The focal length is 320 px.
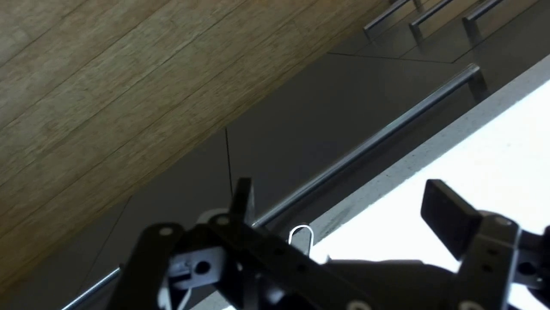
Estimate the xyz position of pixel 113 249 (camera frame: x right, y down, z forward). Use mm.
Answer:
(-379, 216, 731)

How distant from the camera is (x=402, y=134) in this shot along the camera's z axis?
1.257 ft

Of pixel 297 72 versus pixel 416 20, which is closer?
pixel 416 20

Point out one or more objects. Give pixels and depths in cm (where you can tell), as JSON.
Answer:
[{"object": "counter", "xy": [399, 211], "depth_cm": 32.8}, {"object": "hook", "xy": [301, 226]}, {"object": "bar handle", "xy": [373, 142], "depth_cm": 37.7}]

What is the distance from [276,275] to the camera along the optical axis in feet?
0.270

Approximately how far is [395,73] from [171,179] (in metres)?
0.674

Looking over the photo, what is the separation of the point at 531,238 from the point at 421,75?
1.461 feet

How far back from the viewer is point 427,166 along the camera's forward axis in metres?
0.318

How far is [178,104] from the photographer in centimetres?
109.3

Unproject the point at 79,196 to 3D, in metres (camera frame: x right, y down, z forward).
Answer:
(-0.705, 0.144, 1.127)

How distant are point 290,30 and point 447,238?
3.470ft

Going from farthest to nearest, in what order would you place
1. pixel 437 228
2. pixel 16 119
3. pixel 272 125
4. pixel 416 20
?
pixel 16 119
pixel 272 125
pixel 416 20
pixel 437 228

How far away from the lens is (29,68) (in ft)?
3.215

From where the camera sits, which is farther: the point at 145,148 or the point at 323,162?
the point at 145,148

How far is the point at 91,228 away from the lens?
108.3 centimetres

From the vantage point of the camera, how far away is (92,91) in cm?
103.1

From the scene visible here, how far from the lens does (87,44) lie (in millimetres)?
988

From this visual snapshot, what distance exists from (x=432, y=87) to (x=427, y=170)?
0.188 metres
